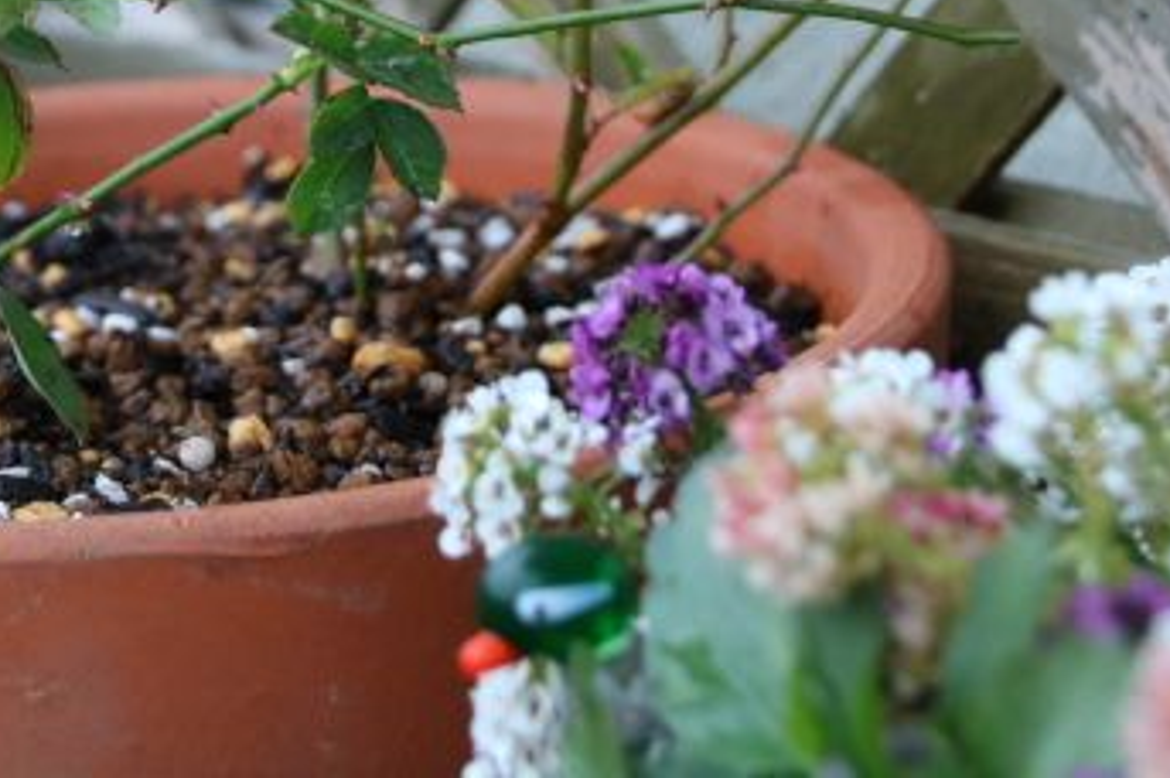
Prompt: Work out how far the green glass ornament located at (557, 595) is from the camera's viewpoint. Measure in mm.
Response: The camera is 650 mm from the green glass ornament located at (557, 595).

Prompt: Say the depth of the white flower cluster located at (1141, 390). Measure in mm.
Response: Close to 632 mm.

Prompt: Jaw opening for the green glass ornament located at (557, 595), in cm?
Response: Looks like 2.3 cm.

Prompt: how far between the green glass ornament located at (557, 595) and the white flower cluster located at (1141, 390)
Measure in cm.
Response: approx 9.0 cm

